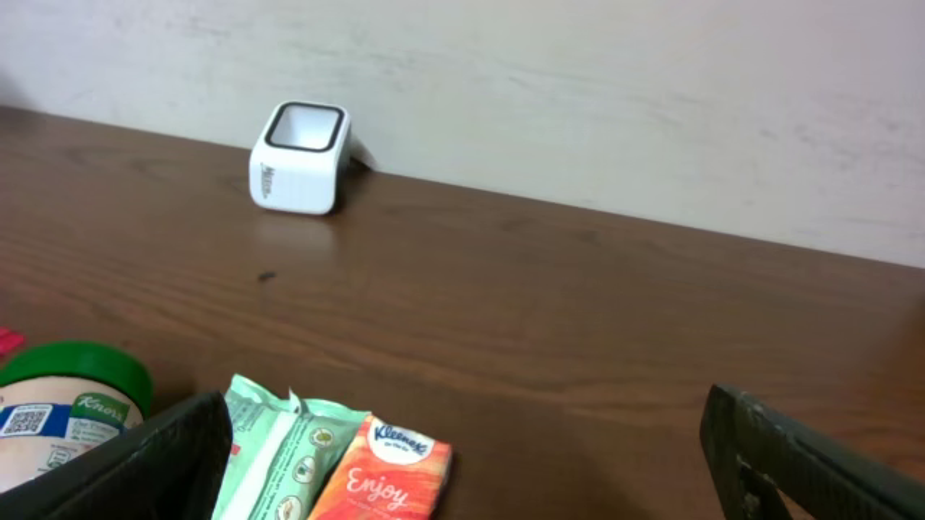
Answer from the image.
Sharing only one half of the picture, left or right, which half would mostly leave out the green pack seen at (x=294, y=432)?
A. left
B. right
Answer: B. right
Swinging the camera right or left would put the green pack seen at (x=294, y=432) closer to the centre of view. Which is it?
A. right
B. left
Answer: B. left
Would a rightward sideways sweep of the gripper, in the camera's view, be the direction that could clip the jar seen at (x=75, y=384)?
A. no
B. yes
Answer: A. no
